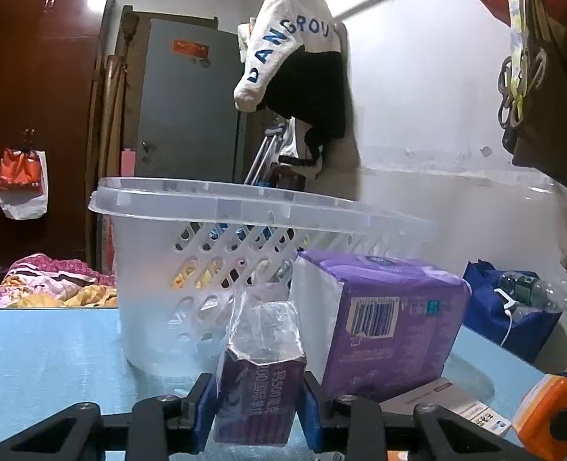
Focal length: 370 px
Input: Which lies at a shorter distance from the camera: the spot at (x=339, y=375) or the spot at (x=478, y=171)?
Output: spot at (x=339, y=375)
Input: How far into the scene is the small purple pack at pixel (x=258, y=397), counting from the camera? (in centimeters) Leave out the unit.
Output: 13.2
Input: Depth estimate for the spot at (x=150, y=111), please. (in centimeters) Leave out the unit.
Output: 243.3
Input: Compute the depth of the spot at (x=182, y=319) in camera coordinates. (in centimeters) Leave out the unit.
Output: 22.7
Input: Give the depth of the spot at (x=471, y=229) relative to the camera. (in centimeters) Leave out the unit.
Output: 90.9
